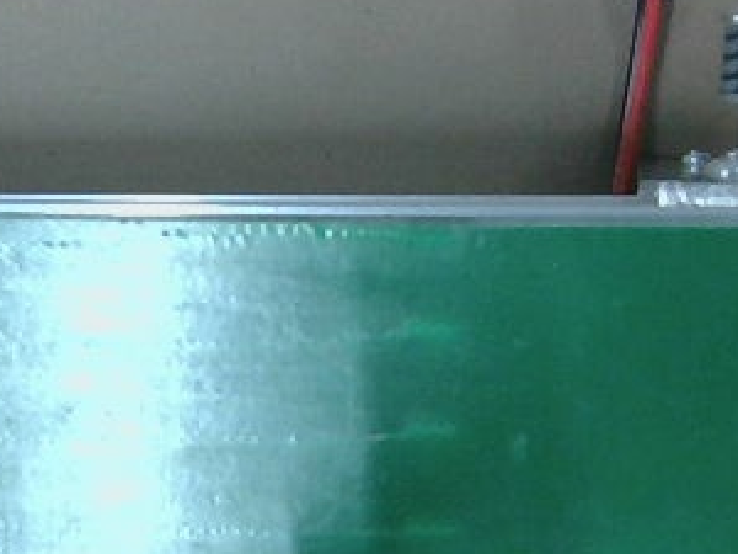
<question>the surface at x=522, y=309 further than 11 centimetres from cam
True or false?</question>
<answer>true</answer>
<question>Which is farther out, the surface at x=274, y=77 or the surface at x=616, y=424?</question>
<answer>the surface at x=274, y=77</answer>
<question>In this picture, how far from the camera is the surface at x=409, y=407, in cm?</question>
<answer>around 16.7 centimetres</answer>
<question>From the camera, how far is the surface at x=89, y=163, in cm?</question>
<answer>around 24.0 centimetres</answer>
